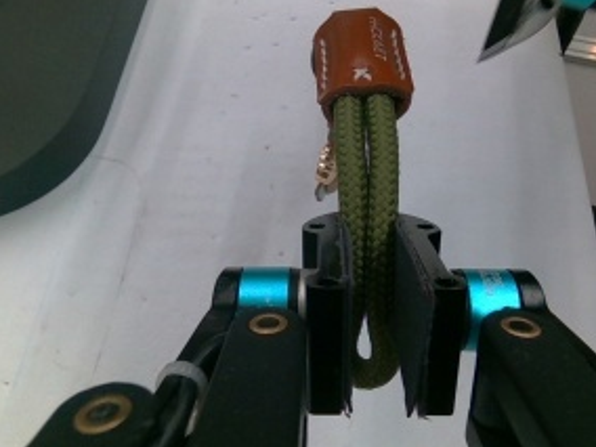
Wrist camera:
deeper object, the keychain vs the point at (410, 129): the point at (410, 129)
sensor-to-point at (487, 294) distance: 7.0 cm
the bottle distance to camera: not in the image
